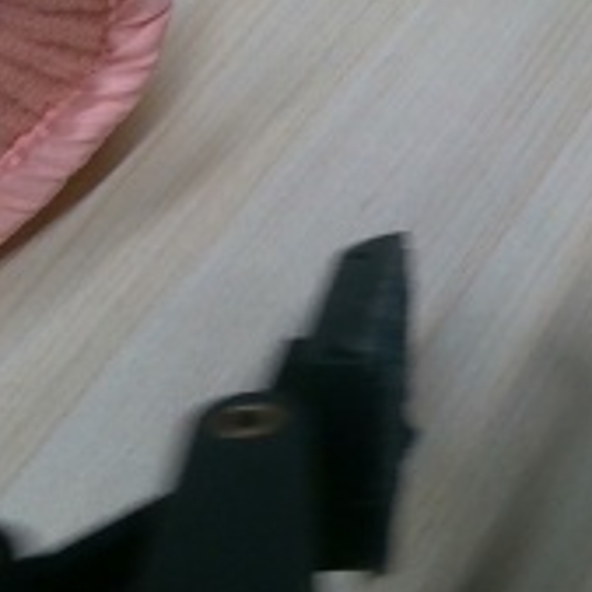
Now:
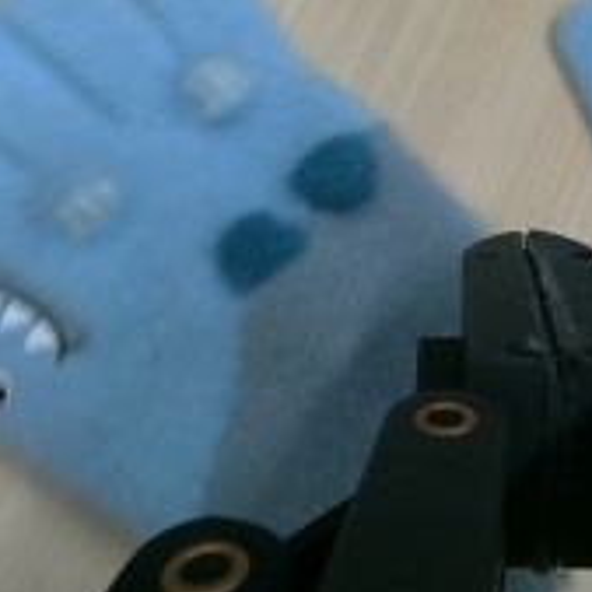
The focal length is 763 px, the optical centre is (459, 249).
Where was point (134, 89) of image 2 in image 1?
out of view
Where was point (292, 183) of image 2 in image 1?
out of view
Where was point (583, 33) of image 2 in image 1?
out of view
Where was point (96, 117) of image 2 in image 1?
out of view
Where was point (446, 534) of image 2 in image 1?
on the gripper
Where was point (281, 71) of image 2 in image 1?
out of view
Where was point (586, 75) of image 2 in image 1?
out of view
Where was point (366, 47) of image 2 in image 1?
out of view
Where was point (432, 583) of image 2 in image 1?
on the gripper
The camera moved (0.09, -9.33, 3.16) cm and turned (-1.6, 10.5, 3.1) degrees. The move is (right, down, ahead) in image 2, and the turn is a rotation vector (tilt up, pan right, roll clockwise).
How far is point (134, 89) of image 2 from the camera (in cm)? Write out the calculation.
Match in image 1: out of view, so can't triangulate
Estimated depth: about 13.4 cm
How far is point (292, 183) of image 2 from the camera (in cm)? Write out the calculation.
Match in image 1: out of view, so can't triangulate
Estimated depth: about 13.1 cm
